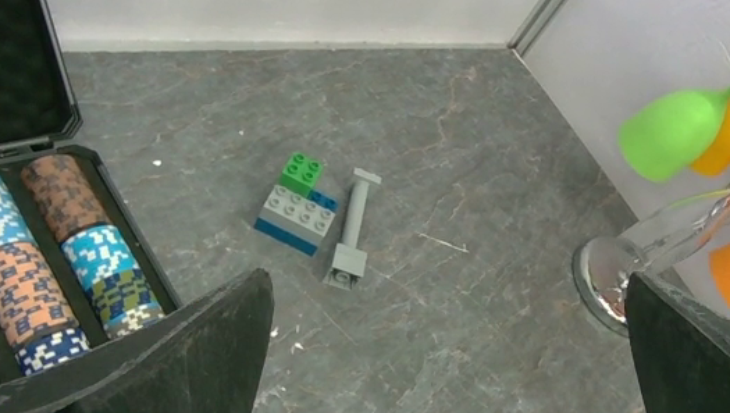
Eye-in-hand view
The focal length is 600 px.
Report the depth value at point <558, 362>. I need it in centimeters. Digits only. 65.2
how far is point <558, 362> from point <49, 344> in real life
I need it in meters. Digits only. 0.486
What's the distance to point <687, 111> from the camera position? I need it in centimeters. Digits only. 56.9
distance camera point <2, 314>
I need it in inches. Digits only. 16.8
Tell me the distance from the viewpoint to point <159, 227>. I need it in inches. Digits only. 22.6
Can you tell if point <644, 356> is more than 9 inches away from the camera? No
